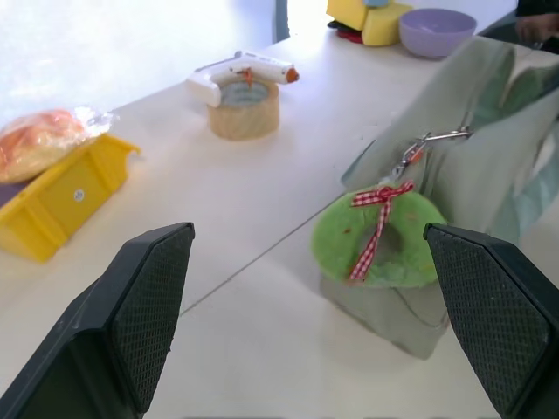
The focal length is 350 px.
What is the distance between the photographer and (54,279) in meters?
0.338

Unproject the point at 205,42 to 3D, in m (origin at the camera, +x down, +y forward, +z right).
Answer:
(-0.425, 0.859, -0.186)

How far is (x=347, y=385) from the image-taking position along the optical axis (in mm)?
253

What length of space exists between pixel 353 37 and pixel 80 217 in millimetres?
615

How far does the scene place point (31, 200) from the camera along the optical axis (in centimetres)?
32.4

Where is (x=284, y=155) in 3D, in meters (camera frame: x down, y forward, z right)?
(-0.074, 0.459, 0.006)

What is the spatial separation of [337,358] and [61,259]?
293 mm

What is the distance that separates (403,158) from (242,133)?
1.003 feet

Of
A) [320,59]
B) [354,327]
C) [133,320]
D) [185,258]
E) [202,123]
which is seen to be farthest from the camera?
[320,59]

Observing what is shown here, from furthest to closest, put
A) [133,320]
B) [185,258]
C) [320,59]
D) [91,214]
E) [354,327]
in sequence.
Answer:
[320,59]
[91,214]
[354,327]
[185,258]
[133,320]

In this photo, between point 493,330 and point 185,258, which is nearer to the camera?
point 493,330

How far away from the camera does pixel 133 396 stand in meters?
0.066

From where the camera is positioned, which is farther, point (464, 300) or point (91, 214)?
point (91, 214)

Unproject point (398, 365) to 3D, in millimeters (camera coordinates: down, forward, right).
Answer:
(117, 260, 90)

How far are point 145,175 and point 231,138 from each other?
0.127 meters

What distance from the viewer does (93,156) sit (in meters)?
0.385

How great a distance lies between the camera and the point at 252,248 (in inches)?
13.96

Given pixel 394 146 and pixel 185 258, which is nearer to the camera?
pixel 185 258

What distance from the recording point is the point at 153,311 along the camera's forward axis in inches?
2.84

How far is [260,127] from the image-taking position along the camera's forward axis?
48.5 cm

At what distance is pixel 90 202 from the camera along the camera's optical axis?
0.396 metres

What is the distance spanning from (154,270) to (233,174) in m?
0.371

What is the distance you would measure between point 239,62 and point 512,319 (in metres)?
0.510
